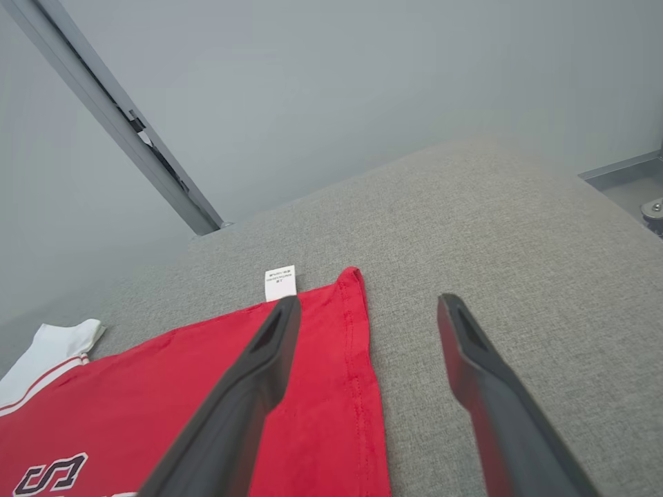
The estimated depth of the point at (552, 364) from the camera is 17.0 cm.
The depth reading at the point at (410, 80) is 58.7 cm.
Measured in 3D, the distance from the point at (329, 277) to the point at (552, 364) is 17.0 cm.
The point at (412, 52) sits 56.4 cm from the camera.
